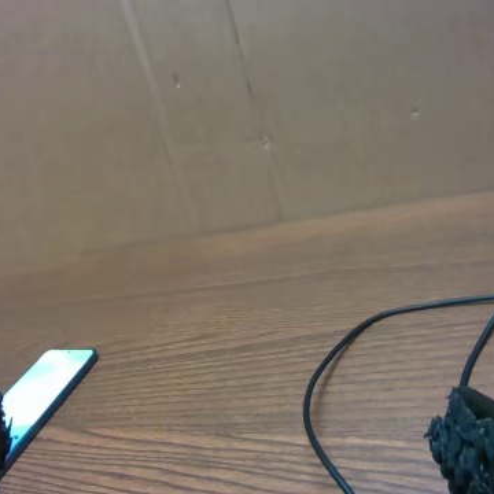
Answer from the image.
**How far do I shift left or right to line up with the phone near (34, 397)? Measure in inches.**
Around 7.6 inches to the left.

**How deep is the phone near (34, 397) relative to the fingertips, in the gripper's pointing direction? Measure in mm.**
Approximately 257 millimetres.

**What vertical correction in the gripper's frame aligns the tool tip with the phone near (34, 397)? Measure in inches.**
You'd move 9.5 inches down.

